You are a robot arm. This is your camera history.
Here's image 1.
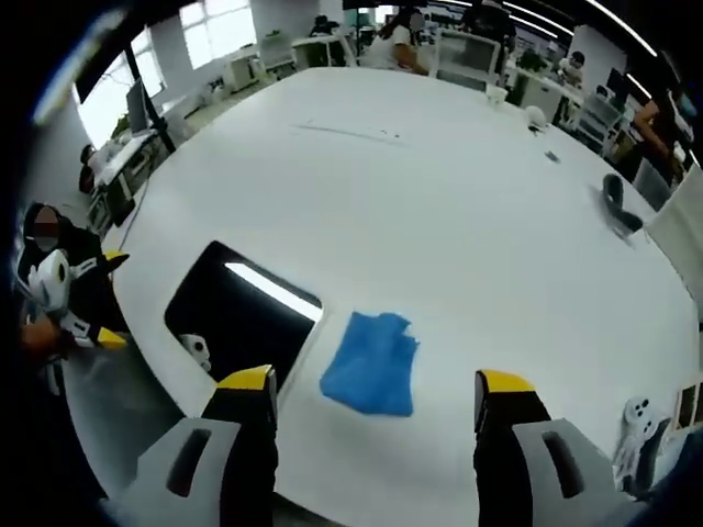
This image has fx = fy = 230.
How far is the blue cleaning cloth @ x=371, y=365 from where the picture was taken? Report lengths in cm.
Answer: 21.6
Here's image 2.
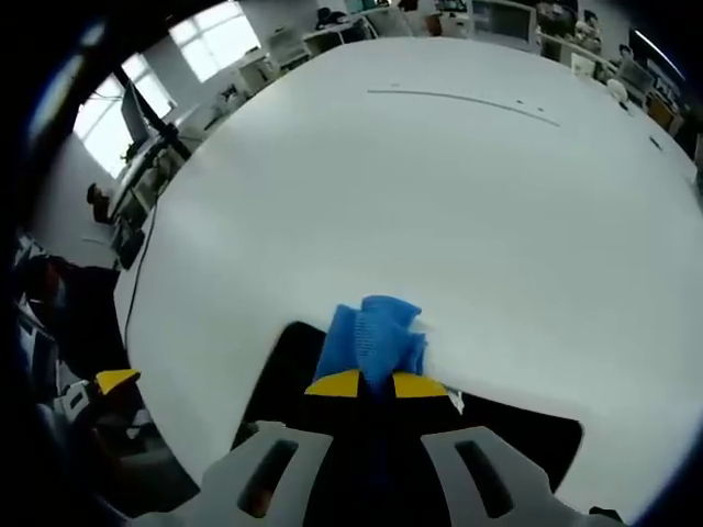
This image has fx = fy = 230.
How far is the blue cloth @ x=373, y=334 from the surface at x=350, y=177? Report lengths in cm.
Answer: 16.2
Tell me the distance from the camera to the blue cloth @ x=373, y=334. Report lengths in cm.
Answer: 11.1
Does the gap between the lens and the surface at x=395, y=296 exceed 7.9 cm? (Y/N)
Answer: Y
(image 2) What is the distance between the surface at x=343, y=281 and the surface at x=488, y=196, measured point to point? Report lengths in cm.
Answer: 13.9
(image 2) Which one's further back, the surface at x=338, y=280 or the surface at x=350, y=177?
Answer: surface at x=350, y=177
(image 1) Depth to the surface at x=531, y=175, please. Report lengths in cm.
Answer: 38.2
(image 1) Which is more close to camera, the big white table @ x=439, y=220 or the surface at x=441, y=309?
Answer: surface at x=441, y=309
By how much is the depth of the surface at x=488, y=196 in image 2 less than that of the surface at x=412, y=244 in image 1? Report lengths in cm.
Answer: 13.3
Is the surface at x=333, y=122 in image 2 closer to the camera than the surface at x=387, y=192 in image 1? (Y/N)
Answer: Y
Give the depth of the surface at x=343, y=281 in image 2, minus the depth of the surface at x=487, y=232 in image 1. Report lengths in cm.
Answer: -13.9
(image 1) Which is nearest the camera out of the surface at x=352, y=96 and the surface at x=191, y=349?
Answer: surface at x=191, y=349
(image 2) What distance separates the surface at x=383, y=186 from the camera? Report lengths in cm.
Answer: 19.9
